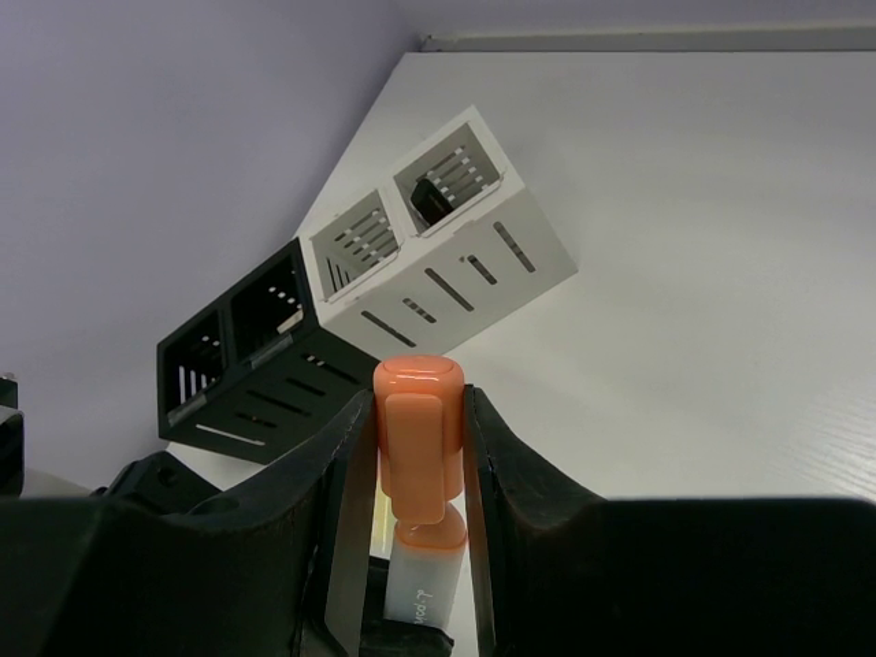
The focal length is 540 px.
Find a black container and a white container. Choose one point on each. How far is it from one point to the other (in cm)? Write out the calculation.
Black container: pixel (253, 375), depth ~ 44.0 cm
White container: pixel (430, 290), depth ~ 42.8 cm
Gap in the image plane ~ 15.9 cm
Depth gap = 44.0 - 42.8 = 1.2 cm
Distance = sqrt(gap in the image plane**2 + depth gap**2) = sqrt(15.9**2 + 1.2**2) = 15.9 cm
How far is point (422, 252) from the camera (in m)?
0.40
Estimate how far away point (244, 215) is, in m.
0.67
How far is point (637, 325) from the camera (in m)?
0.43
